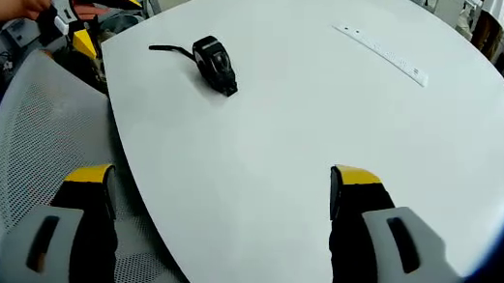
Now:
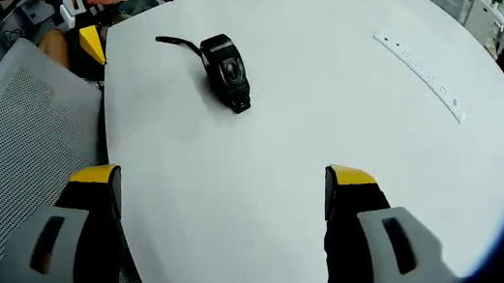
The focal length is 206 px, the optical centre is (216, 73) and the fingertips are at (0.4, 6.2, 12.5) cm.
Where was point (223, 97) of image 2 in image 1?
[215, 84]
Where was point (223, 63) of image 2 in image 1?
[214, 56]
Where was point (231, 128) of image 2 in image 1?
[225, 111]
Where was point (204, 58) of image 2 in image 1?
[197, 56]
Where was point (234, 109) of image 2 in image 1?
[225, 93]
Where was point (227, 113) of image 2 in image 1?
[220, 97]
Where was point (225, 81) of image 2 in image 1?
[216, 70]
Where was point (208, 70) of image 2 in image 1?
[200, 66]
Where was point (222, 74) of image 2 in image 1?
[213, 65]
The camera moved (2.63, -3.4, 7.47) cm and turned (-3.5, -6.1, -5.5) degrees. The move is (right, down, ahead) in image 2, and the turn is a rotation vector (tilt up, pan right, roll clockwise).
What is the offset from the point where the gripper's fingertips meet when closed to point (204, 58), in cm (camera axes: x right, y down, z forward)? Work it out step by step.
Same point in image 1: (197, 56)
Lens distortion: small
Corrected for the turn = (197, 56) rotated by (3.5, 6.1, 5.5) degrees = (221, 43)
Shift in x = 221 - 204 = 17 px
Pixels from centre = 221 - 216 = 5 px
Depth = (focal length * move right - pixels from centre * move ahead) / shift = (206 * 2.63 - 5 * 7.47) / 17 = (541.78 - 37.35) / 17 = 504.43 / 17 = 29.7 cm
Right of the camera = (x - centre x) * depth / focal length = (204 - 216) * 29.7 / 206 = -1.7 cm
Down from the camera = (y - centre y) * depth / focal length = (58 - 73) * 29.7 / 206 = -2.2 cm
Offset = (right, down, depth) - fingertips = (-1.7, -2.2, 29.7) - (0.4, 6.2, 12.5) = (-2.1, -8.4, 17.2) cm
Would closing now pinch that exact spot? no
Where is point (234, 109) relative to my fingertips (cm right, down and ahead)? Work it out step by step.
Same point in image 1: (225, 93)
Lens distortion: small
Corrected for the turn = (225, 93) rotated by (3.5, 6.1, 5.5) degrees = (246, 82)
Shift in y = 82 - 109 = -27 px
Pixels from centre = 82 - 73 = 9 px
Depth = (focal length * move down - pixels from centre * move ahead) / shift = (206 * (-3.4) - 9 * 7.47) / (-27) = (-700.4 - 67.23) / (-27) = -767.63 / (-27) = 28.4 cm
Right of the camera = (x - centre x) * depth / focal length = (234 - 216) * 28.4 / 206 = 2.5 cm
Down from the camera = (y - centre y) * depth / focal length = (109 - 73) * 28.4 / 206 = 5.0 cm
Offset = (right, down, depth) - fingertips = (2.5, 5.0, 28.4) - (0.4, 6.2, 12.5) = (2.1, -1.2, 15.9) cm
Would closing now pinch that exact spot? no
